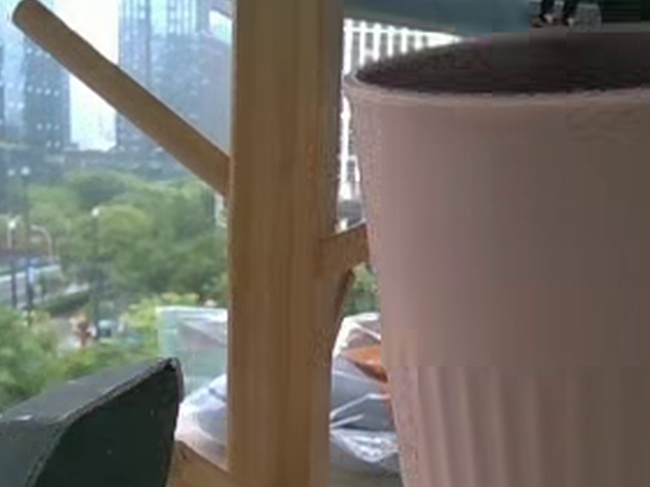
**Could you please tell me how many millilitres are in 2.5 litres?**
2,500 millilitres.

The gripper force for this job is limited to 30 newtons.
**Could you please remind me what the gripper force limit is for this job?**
The gripper force limit is 30 newtons.

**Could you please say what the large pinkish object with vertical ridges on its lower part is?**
A pink cup.

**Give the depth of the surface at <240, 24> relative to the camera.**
195 mm

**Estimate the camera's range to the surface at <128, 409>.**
87 mm

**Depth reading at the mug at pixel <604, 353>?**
113 mm

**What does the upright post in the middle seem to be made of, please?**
It looks like wood.

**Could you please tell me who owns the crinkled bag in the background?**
I'm sorry, but I can't tell who owns the bag from a photo.

